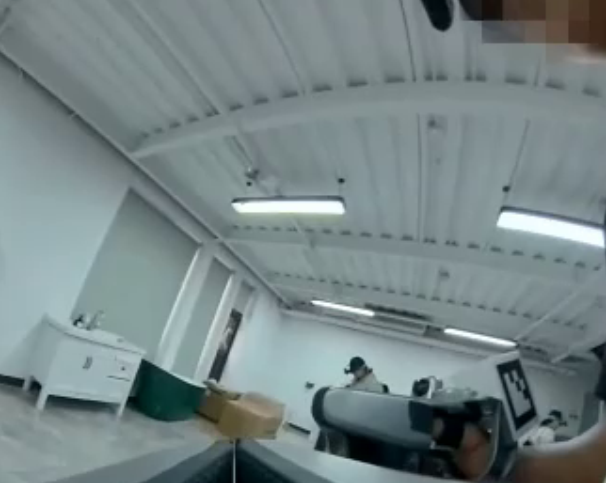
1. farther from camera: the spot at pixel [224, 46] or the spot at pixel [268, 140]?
spot at pixel [268, 140]
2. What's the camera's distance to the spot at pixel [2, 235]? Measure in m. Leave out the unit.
1.66
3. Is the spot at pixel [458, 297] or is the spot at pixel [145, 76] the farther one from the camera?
spot at pixel [458, 297]
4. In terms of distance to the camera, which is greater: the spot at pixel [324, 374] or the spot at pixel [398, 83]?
spot at pixel [324, 374]
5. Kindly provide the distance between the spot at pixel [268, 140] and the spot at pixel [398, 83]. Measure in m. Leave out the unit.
1.21
